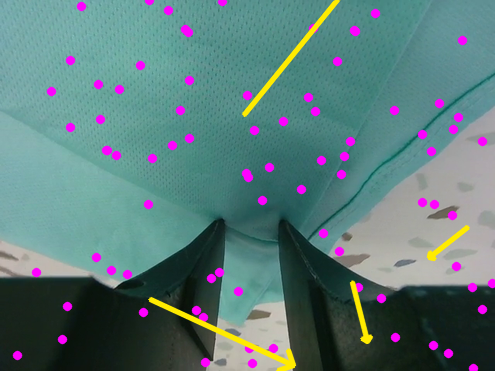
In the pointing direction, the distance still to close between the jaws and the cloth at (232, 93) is 1.0 cm.
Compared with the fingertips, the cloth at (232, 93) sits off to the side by 0.6 cm to the left.
